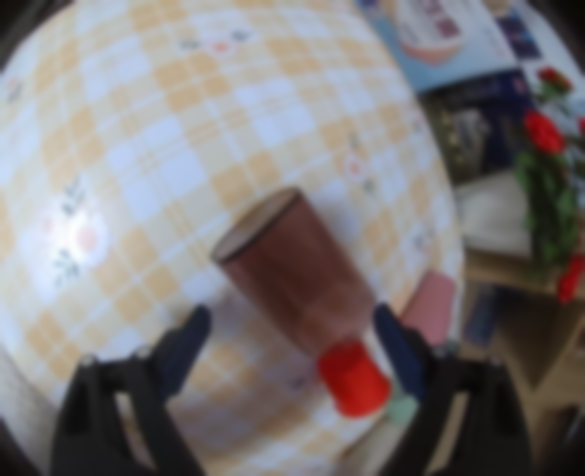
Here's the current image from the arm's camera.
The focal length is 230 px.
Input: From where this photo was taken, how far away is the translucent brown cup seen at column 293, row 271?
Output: 10.8 cm
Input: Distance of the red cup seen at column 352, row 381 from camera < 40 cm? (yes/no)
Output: yes
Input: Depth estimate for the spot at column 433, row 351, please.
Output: 6.6 cm
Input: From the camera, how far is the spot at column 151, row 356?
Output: 6.4 cm
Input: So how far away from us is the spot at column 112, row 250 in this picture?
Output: 11.3 cm
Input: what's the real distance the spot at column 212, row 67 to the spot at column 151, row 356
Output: 19.3 cm
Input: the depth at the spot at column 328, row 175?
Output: 19.0 cm
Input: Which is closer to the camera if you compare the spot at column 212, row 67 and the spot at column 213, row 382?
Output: the spot at column 212, row 67
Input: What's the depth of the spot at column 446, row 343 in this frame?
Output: 33.3 cm
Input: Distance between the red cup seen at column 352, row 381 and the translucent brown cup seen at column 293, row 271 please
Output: 13.0 cm
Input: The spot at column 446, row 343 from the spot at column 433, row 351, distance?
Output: 39.9 cm
